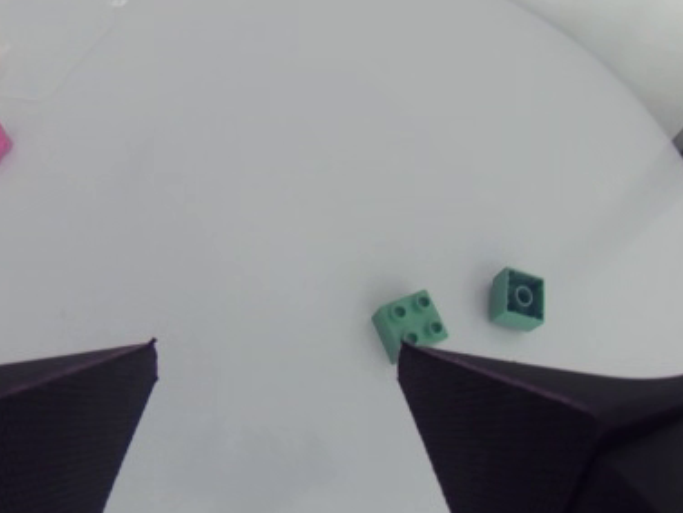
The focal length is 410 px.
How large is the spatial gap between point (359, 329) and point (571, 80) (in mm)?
422

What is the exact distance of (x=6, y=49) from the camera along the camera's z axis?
30.1cm

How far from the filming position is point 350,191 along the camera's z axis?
281 mm

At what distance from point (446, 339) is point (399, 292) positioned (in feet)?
0.137

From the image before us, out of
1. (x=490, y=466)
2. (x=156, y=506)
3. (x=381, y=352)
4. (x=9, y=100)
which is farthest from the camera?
(x=9, y=100)

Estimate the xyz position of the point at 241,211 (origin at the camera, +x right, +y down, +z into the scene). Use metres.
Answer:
(-0.064, -0.029, 0.259)

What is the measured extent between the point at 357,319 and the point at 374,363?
0.028m

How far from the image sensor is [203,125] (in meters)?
0.286

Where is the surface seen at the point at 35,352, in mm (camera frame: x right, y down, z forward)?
(-180, 60, 191)

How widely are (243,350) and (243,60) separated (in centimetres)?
25.1

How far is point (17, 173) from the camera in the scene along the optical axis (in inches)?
9.46

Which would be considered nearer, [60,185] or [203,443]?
[203,443]

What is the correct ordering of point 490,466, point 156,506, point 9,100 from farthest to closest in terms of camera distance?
point 9,100 → point 156,506 → point 490,466

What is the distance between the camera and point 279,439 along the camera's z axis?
0.202 meters

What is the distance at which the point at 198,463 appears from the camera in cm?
18.8

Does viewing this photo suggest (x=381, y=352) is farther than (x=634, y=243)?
No

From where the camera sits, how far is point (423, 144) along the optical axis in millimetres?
314

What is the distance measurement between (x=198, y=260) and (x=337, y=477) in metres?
0.150

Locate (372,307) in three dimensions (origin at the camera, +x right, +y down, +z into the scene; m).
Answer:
(0.019, 0.030, 0.246)

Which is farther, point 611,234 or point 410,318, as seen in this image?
point 611,234

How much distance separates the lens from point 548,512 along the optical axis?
1.93 inches

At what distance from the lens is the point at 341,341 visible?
233 millimetres

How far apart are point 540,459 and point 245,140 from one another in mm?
278
